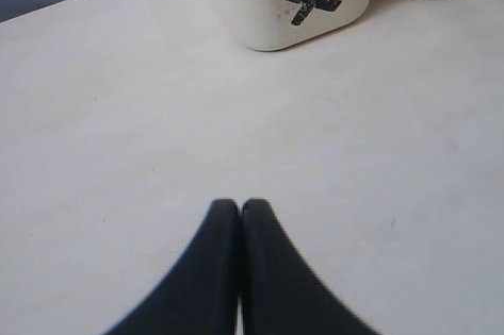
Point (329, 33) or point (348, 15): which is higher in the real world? point (348, 15)
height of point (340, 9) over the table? 0.035 m
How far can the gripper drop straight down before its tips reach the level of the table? 0.263 m
